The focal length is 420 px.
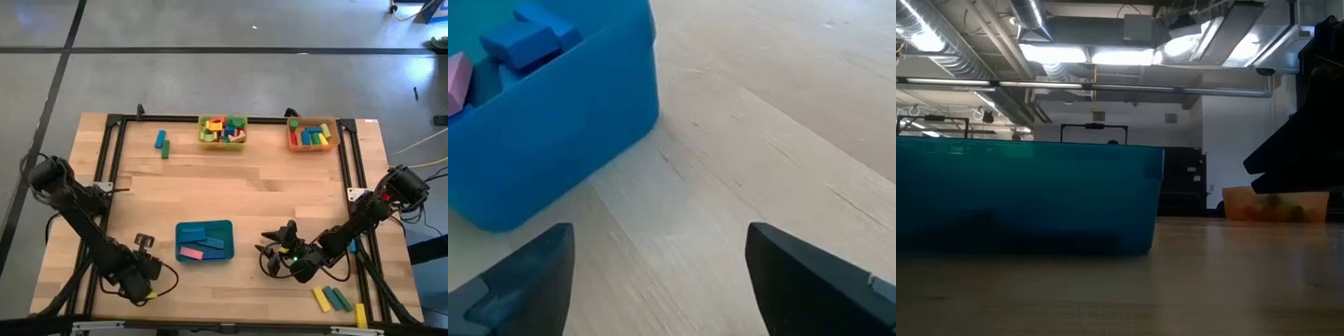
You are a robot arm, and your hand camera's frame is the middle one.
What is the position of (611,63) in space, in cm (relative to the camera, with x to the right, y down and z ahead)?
(-2.6, -4.4, 17.6)

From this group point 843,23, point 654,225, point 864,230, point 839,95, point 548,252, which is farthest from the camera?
point 843,23

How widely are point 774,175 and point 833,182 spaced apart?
2.3 cm

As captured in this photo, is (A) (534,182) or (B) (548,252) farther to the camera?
(A) (534,182)

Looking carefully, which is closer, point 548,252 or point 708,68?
point 548,252

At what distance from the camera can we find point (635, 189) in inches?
7.70

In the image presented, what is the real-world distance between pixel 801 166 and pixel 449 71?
0.21 meters

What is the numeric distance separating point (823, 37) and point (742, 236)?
0.13 m

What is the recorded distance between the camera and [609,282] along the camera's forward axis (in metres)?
0.17

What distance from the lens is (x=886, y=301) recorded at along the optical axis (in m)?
0.07

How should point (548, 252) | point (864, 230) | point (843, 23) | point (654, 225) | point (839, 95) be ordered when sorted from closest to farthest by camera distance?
point (548, 252) < point (864, 230) < point (654, 225) < point (839, 95) < point (843, 23)

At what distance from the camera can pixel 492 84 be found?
0.873 feet

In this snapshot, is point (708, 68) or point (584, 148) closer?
point (584, 148)

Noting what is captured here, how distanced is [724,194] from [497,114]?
0.325 feet

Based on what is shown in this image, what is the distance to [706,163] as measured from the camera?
0.644 ft

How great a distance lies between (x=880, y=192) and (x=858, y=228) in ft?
0.06

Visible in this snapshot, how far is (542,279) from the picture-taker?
0.07m

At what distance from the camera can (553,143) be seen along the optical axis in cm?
18.0

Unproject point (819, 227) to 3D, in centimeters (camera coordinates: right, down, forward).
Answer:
(5.5, 2.3, 16.4)

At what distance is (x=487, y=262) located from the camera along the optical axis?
186mm

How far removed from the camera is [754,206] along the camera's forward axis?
0.18 meters

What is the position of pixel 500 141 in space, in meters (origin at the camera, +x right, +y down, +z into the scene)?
(-0.070, -0.010, 0.162)

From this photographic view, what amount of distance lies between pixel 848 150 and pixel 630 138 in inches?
3.93
